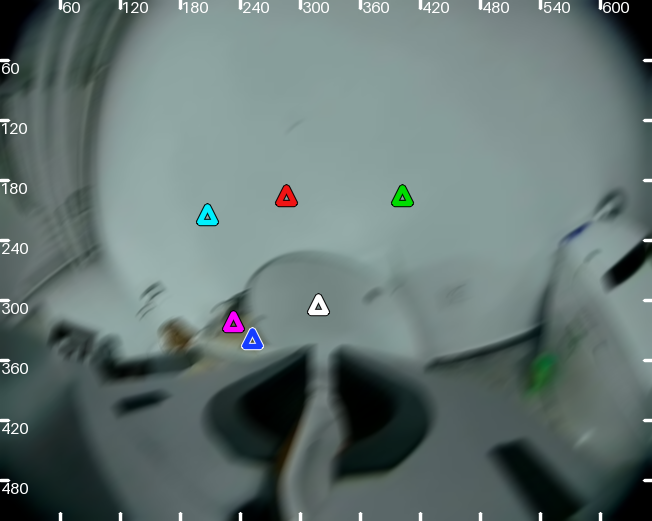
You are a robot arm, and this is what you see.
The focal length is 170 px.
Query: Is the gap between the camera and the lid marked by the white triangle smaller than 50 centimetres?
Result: yes
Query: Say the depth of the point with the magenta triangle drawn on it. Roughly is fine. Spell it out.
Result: sixty-six centimetres
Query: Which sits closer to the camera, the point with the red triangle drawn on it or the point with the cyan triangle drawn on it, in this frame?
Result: the point with the red triangle drawn on it
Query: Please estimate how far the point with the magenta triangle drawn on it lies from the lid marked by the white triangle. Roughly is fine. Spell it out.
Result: fifty-eight centimetres
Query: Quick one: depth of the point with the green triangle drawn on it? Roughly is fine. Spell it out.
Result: thirty-six centimetres
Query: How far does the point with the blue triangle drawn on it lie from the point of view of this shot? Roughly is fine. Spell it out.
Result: forty-eight centimetres
